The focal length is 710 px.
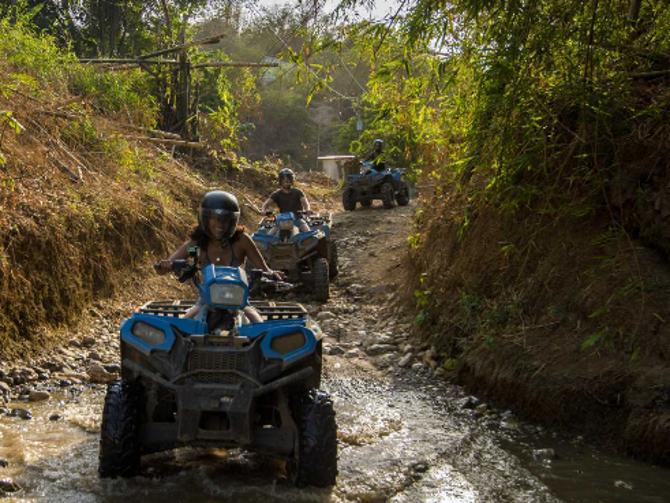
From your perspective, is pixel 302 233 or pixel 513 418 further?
pixel 302 233

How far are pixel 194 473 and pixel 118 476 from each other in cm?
53

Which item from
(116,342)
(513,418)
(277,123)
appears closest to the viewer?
(513,418)

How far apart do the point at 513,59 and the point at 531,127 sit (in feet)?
3.22

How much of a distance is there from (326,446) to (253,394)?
0.56m

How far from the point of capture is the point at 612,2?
6.13 meters

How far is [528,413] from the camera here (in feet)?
20.0

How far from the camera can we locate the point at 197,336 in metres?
4.23

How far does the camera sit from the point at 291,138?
41705mm

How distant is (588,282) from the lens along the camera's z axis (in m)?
6.50

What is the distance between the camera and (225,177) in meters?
17.3

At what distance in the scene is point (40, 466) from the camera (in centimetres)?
445

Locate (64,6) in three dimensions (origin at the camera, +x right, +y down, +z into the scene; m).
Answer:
(-8.46, -7.69, 21.69)

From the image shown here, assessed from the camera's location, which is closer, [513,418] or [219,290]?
[219,290]

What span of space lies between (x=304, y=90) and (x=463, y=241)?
36.0 m

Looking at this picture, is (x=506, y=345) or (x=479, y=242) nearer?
(x=506, y=345)

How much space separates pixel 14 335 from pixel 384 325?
463 centimetres

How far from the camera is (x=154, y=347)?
421cm

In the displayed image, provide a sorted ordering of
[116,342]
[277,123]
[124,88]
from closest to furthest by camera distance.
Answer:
[116,342] → [124,88] → [277,123]

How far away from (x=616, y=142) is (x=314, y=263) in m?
4.89

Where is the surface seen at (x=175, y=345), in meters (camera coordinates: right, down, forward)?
(-0.97, 0.57, 4.21)

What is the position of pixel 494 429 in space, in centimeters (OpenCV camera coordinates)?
(122, 141, 589)

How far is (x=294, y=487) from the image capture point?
4411mm
